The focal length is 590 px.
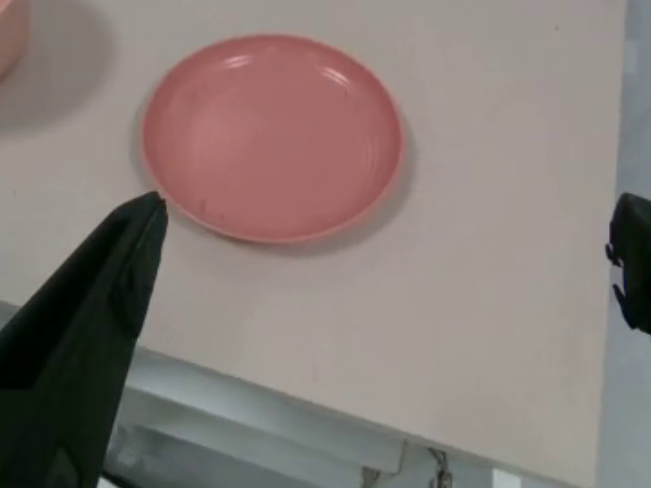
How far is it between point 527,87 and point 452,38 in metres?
0.071

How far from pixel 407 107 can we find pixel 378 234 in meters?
0.108

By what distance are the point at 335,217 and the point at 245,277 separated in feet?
0.218

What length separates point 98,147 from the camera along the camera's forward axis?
1.281ft

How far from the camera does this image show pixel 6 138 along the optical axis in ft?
1.279

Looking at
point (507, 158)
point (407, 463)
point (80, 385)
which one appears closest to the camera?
point (80, 385)

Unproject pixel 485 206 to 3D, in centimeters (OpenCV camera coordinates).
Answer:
(10.6, -2.5, 38.8)

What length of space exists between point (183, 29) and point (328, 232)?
210 millimetres

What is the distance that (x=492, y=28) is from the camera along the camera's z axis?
46.9 centimetres

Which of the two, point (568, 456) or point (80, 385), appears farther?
point (568, 456)

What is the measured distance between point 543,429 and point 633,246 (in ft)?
0.795

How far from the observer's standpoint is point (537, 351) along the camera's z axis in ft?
1.128

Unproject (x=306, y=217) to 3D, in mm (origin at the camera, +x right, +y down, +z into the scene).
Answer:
(-12, -17, 373)

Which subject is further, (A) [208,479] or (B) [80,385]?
(A) [208,479]

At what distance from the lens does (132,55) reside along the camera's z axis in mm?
430

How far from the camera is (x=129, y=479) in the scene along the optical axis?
100.2cm

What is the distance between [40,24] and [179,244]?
0.217m

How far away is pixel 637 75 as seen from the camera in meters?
0.785

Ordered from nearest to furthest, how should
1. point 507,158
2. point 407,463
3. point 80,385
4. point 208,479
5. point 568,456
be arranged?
point 80,385
point 568,456
point 507,158
point 407,463
point 208,479

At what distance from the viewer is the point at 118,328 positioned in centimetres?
10.1

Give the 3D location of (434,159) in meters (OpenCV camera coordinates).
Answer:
(0.075, -0.058, 0.403)

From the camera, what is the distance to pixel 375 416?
0.322 metres
